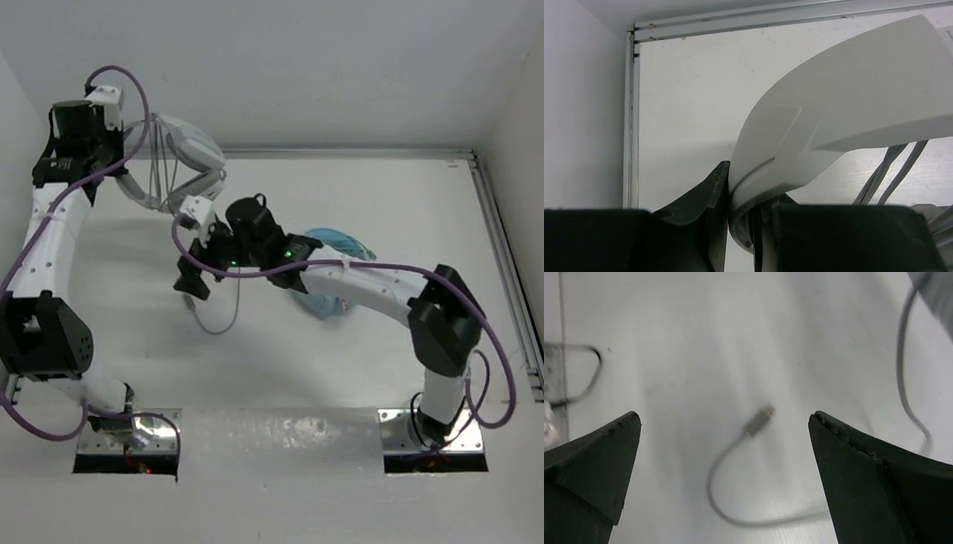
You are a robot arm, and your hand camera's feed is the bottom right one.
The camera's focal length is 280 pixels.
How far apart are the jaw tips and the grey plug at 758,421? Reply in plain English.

The separation between the fingertips and the grey plug at 758,421 measures 20.9 cm.

